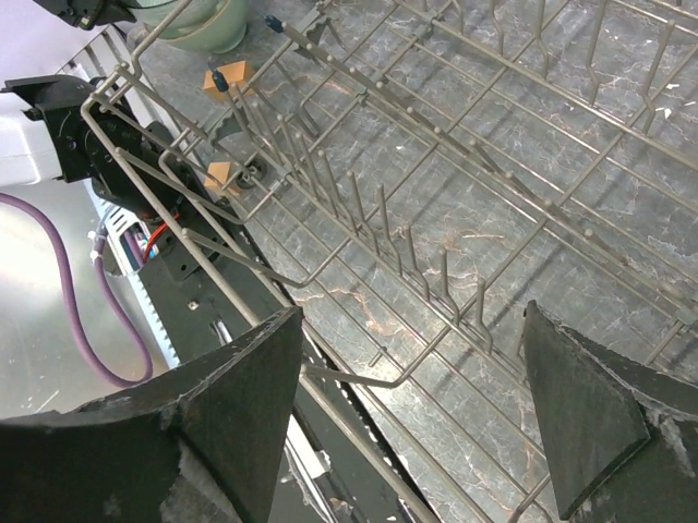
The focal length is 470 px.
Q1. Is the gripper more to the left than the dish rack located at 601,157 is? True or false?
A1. True.

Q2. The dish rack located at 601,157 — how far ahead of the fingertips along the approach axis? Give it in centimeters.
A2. 21.6 centimeters.

